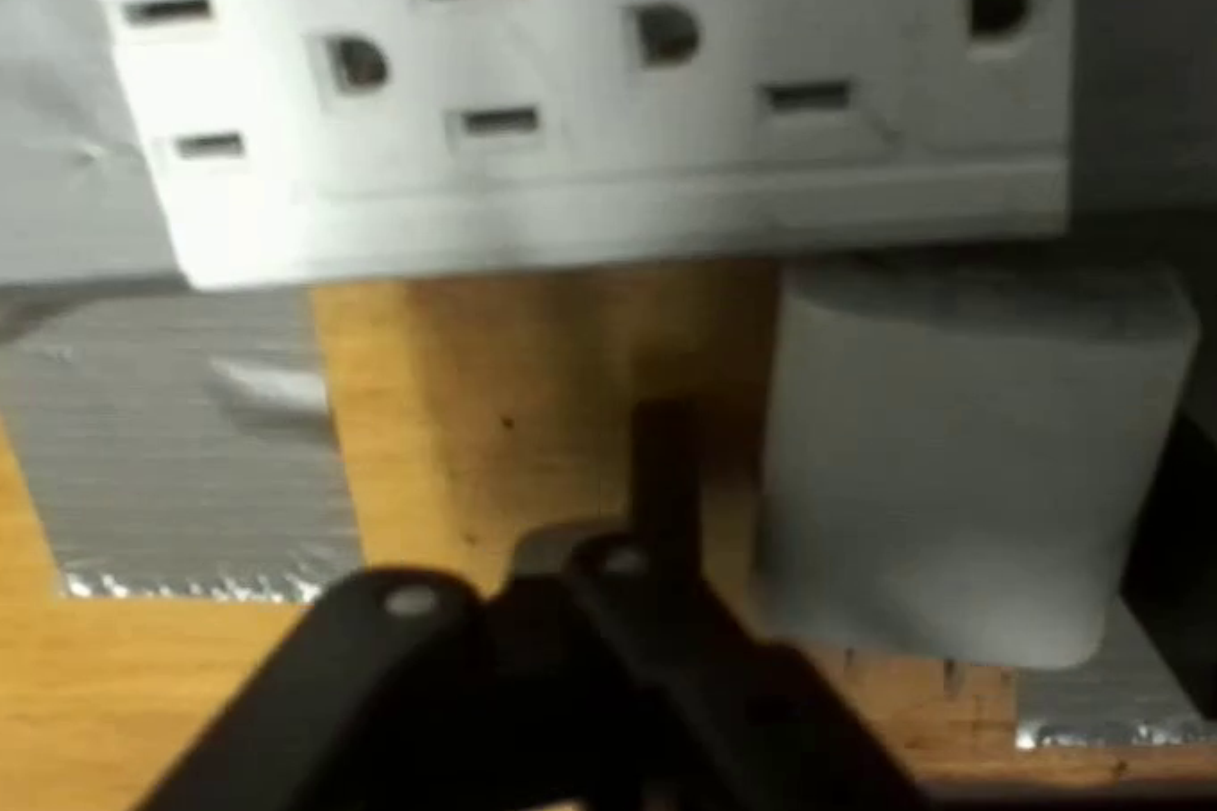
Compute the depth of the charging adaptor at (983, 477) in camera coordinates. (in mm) About 137 mm
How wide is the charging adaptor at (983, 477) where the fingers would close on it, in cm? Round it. About 4 cm
